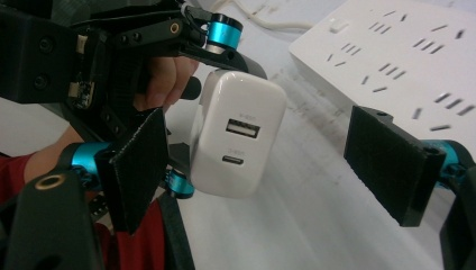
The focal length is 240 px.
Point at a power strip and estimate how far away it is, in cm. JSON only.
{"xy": [404, 51], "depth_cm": 15.8}
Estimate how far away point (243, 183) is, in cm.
10.4
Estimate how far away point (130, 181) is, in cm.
7.7
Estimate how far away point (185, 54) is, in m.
0.120
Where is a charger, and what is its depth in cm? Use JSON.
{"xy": [238, 135], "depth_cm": 9.6}
